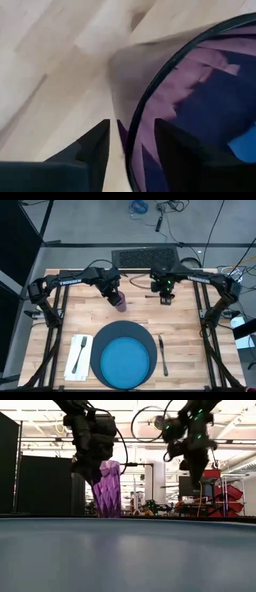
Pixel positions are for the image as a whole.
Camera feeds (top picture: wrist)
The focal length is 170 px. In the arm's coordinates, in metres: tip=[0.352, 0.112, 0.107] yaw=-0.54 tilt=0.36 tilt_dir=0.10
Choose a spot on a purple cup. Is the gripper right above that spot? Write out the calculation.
Purple cup: at (201, 101)
Spot straight below the gripper: (100, 101)
Offset right in the picture ≈ 0.144 m
Offset up in the picture ≈ -0.005 m
Picture right, in the arm's axes = (cos(yaw), sin(yaw)) = (cos(-0.54), sin(-0.54)) = (0.858, -0.514)
Picture up, in the arm's axes = (-sin(yaw), cos(yaw)) = (0.514, 0.858)
Move = offset right × picture right + offset up × picture up = 0.144 × (0.858, -0.514) + (-0.005) × (0.514, 0.858) = (0.121, -0.078) m
Target = tip + move = (0.352, 0.112) + (0.121, -0.078) = (0.473, 0.034) m
Length of the move = √(0.121² + (-0.078)²) = 0.144 m
Lined up (within 0.02 m)? 0.144 ≥ 0.02, so no
